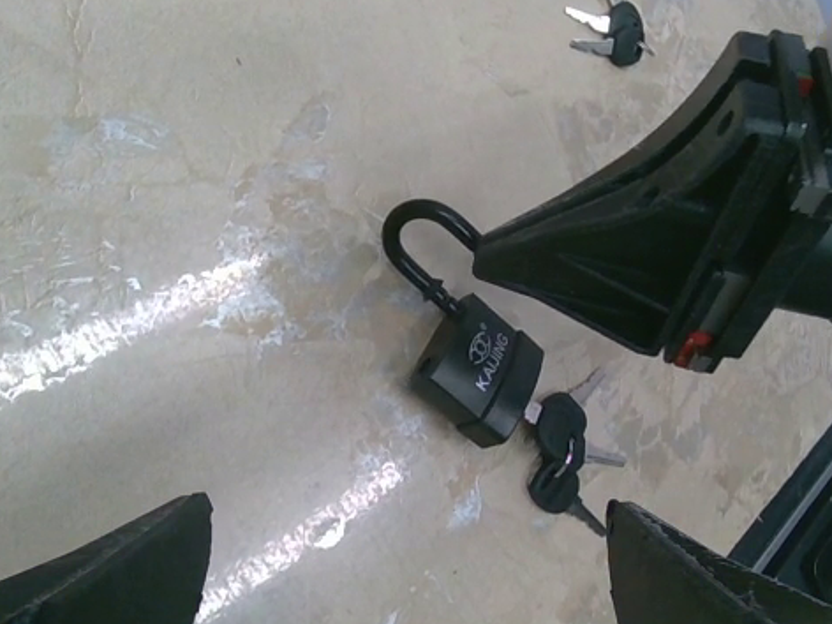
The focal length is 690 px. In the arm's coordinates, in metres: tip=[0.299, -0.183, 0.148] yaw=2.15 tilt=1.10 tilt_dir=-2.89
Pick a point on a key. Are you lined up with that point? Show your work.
Key: pixel (556, 485)
Where the gripper would land if it went straight down: (224, 511)
Offset right in the image: about 0.166 m
Offset up in the image: about 0.013 m
Image right, in the arm's axes = (cos(yaw), sin(yaw)) = (cos(2.15), sin(2.15)) = (-0.547, 0.837)
Image up, in the arm's axes = (-sin(yaw), cos(yaw)) = (-0.837, -0.547)
Move = offset right * image right + offset up * image up = 0.166 * (-0.547, 0.837) + 0.013 * (-0.837, -0.547) = (-0.102, 0.132) m
Goal = tip + move = (0.299, -0.183) + (-0.102, 0.132) = (0.197, -0.051) m
Length of the move = sqrt((-0.102)^2 + 0.132^2) = 0.167 m
Lined up (within 0.02 m)? 0.167 >= 0.02, so no
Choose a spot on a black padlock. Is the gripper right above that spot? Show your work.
Black padlock: pixel (476, 374)
Where the gripper would land if it went straight down: (224, 511)
Offset right in the image: about 0.100 m
Offset up in the image: about 0.060 m
Image right, in the arm's axes = (cos(yaw), sin(yaw)) = (cos(2.15), sin(2.15)) = (-0.547, 0.837)
Image up, in the arm's axes = (-sin(yaw), cos(yaw)) = (-0.837, -0.547)
Move = offset right * image right + offset up * image up = 0.100 * (-0.547, 0.837) + 0.060 * (-0.837, -0.547) = (-0.105, 0.051) m
Goal = tip + move = (0.299, -0.183) + (-0.105, 0.051) = (0.194, -0.132) m
Length of the move = sqrt((-0.105)^2 + 0.051^2) = 0.117 m
Lined up (within 0.02 m)? 0.117 >= 0.02, so no
